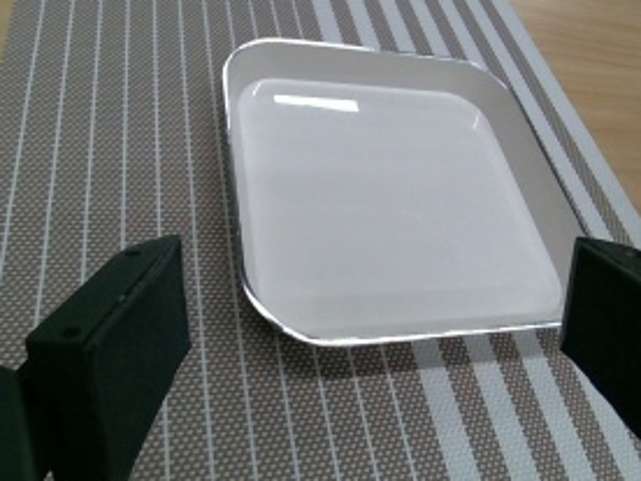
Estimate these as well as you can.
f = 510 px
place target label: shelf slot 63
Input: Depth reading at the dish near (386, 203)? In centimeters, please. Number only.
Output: 22.3
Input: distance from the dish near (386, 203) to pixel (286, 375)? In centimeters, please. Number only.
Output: 9.0
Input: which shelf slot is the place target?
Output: The place target is shelf slot 63.
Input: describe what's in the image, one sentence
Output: An empty white tray with a shiny rim sits on a striped woven mat over a wooden surface, with dark gripper fingers at the left and right edges.
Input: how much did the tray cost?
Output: Can't tell from the photo.
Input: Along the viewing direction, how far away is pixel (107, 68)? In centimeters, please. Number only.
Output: 22.7
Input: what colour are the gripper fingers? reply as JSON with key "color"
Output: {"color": "black"}
